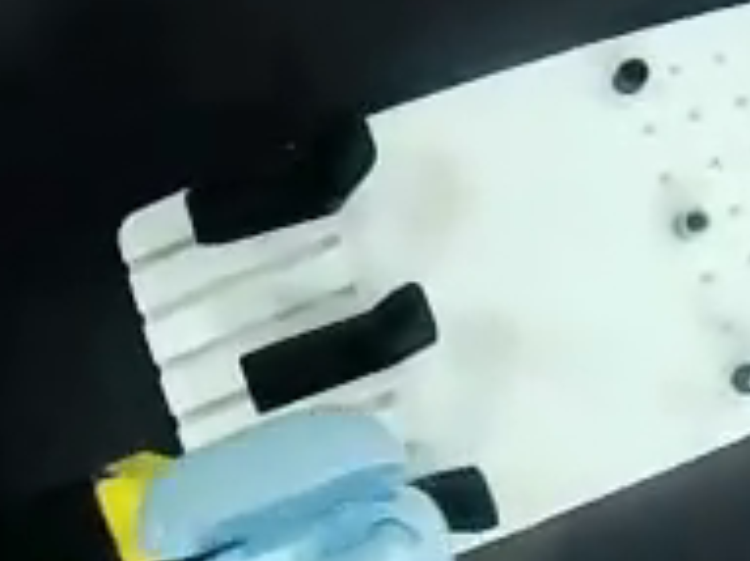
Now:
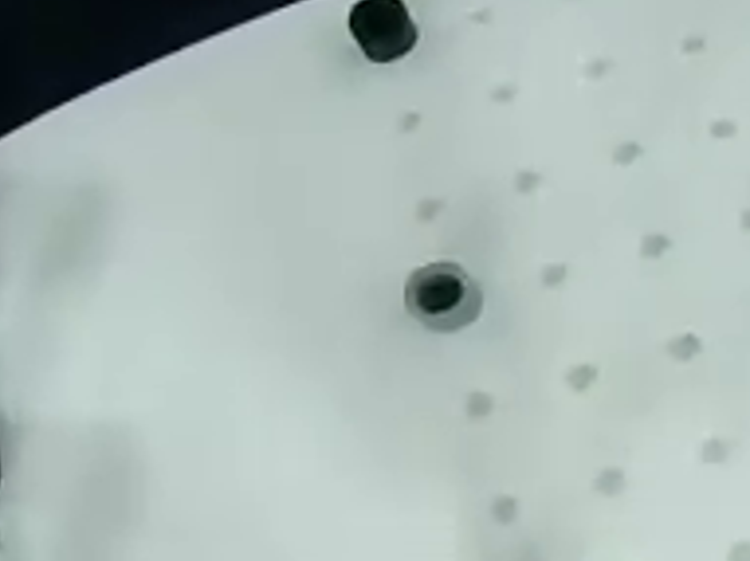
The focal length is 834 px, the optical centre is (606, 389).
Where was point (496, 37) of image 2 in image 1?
[685, 83]
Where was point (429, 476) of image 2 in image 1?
[690, 316]
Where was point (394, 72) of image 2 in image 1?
[635, 102]
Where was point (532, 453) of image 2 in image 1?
[738, 299]
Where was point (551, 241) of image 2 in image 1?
[731, 193]
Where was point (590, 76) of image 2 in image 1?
[737, 107]
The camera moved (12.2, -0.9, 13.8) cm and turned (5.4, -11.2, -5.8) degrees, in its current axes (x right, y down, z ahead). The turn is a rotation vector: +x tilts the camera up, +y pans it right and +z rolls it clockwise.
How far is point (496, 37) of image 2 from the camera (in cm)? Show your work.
Match in image 1: (685, 83)
Lens distortion: too large to triangulate
Depth ≈ 16.0 cm
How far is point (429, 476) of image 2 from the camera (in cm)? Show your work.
Match in image 1: (690, 316)
Lens distortion: small
With the camera's turn undone = (690, 316) rotated by (-5.4, 11.2, 5.8) degrees = (863, 411)
Shift in x = 863 - 429 = 434 px
Pixels from centre = 863 - 606 = 257 px
Depth = (focal length * move right - pixels from centre * move ahead) / shift = (834 * 12.2 - 257 * 13.8) / 434 = (10174.8 - 3546.6) / 434 = 6628.2 / 434 = 15.3 cm
